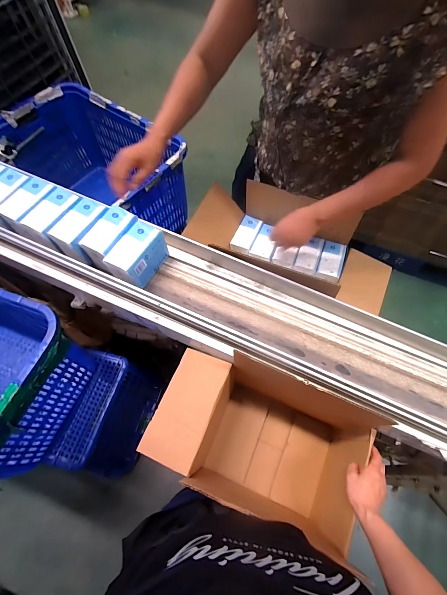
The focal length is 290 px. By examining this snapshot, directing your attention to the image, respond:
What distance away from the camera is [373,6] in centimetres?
44.6

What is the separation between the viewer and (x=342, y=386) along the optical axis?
0.505 m

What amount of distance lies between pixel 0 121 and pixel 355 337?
1.545m

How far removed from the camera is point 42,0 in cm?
133.4

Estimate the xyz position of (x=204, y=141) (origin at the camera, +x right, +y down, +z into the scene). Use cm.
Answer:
(-12.3, -117.7, 232.2)

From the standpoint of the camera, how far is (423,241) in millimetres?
1401

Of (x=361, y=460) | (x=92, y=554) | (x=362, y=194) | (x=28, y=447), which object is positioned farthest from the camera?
(x=92, y=554)

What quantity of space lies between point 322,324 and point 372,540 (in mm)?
391

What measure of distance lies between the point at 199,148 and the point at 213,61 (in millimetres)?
1787

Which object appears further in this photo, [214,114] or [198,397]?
[214,114]

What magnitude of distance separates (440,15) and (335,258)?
18.68 inches

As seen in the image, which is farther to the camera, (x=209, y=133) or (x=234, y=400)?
(x=209, y=133)

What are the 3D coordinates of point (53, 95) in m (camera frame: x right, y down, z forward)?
(-0.712, -0.853, 1.369)

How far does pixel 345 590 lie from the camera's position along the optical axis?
0.209 meters

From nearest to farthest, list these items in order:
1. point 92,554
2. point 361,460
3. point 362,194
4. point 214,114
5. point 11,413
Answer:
point 361,460 → point 362,194 → point 11,413 → point 92,554 → point 214,114

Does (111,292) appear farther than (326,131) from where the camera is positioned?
Yes

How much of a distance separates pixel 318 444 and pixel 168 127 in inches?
35.33

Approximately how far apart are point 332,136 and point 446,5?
21.5 cm

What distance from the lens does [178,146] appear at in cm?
112.4

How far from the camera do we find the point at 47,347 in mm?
763

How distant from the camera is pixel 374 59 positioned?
1.542 feet

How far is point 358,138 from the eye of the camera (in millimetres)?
578

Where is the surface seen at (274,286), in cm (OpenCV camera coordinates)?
(12.6, -2.3, 66.7)
